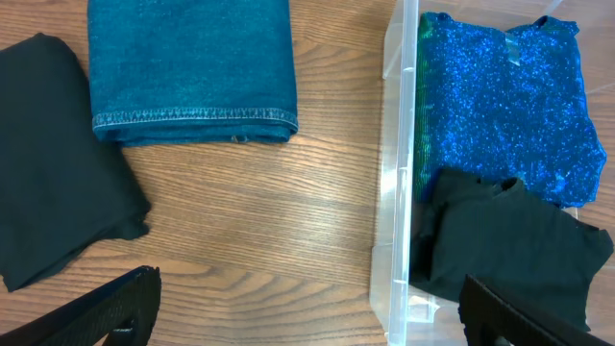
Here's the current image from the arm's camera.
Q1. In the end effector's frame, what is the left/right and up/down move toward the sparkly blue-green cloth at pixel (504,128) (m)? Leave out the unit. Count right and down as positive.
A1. (+0.212, +0.031)

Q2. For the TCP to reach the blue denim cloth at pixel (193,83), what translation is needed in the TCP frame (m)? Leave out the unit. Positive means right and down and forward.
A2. (-0.115, -0.017, +0.248)

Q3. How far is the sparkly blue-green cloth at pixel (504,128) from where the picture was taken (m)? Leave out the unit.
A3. 0.335

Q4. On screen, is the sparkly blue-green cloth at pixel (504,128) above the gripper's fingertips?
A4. yes

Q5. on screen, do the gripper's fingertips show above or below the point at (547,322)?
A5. above

